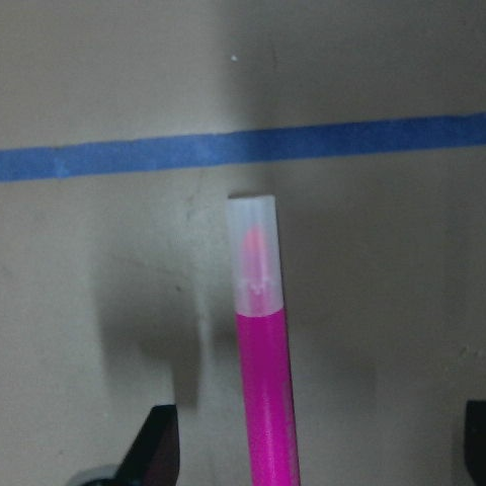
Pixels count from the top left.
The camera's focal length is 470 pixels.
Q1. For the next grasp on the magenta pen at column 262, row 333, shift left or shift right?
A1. left

